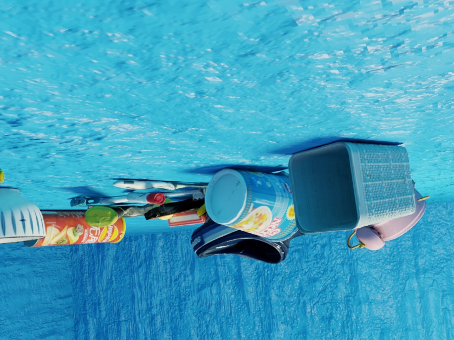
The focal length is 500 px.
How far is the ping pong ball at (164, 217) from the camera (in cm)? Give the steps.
Edge pixels: (170, 199), (160, 220)
Actual size across the view ~ 4.3 cm
Size in pixels = sqrt((170 - 160)**2 + (220 - 199)**2) = 23 px
Depth = focal length * actual size / size in pixels = 500 * 4.3 / 23 = 93.5 cm
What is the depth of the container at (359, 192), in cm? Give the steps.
Edge pixels: (291, 187), (413, 187)
Actual size across the view ~ 13.6 cm
Size in pixels = 413 - 291 = 122 px
Depth = focal length * actual size / size in pixels = 500 * 13.6 / 122 = 55.7 cm
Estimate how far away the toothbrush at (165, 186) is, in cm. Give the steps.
Edge pixels: (113, 184), (206, 187)
Actual size across the view ~ 13.0 cm
Size in pixels = sqrt((206 - 113)**2 + (187 - 184)**2) = 93 px
Depth = focal length * actual size / size in pixels = 500 * 13.0 / 93 = 69.9 cm
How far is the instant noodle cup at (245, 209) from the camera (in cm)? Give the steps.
Edge pixels: (205, 205), (293, 205)
Actual size across the view ~ 11.6 cm
Size in pixels = 293 - 205 = 88 px
Depth = focal length * actual size / size in pixels = 500 * 11.6 / 88 = 65.9 cm
